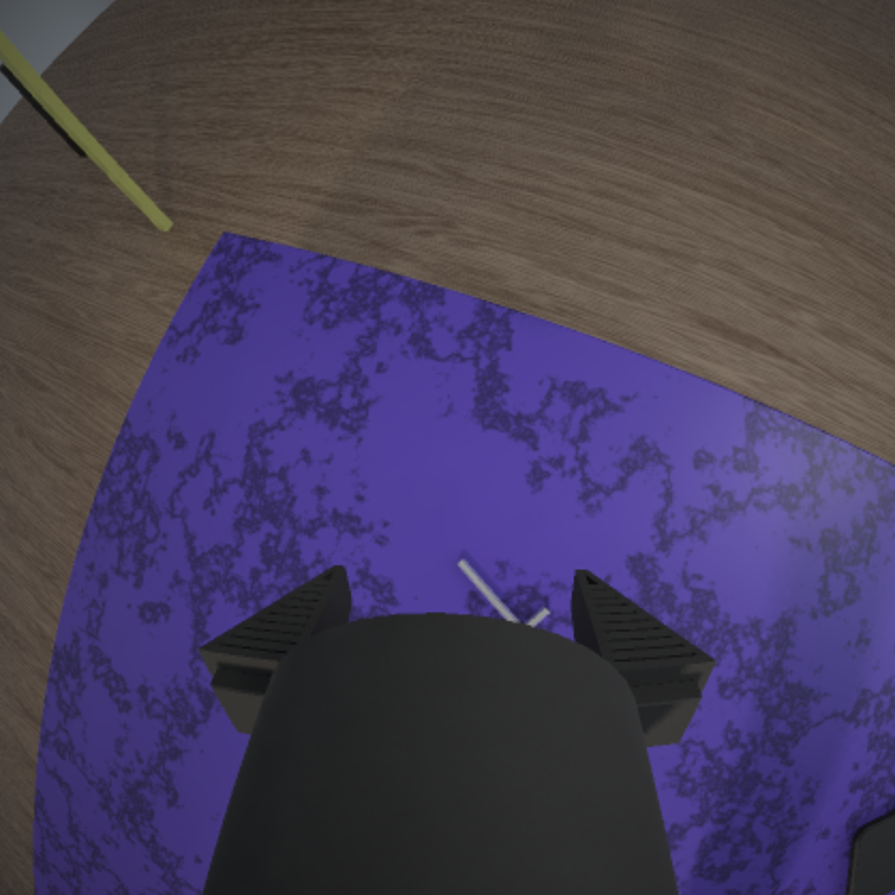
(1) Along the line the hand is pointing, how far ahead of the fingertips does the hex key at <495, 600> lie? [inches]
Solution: Something like 2.7 inches.
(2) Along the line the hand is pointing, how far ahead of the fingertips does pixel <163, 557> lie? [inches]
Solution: Something like 3.6 inches.
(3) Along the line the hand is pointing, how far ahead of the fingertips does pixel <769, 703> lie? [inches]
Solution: Something like 1.0 inches.
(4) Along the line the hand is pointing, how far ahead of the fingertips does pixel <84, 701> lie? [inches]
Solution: Something like 1.1 inches.
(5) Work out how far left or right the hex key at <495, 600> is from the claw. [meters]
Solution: 0.011 meters to the right or so.
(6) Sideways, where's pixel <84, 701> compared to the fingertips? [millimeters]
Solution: I'd say 266 millimeters to the left.
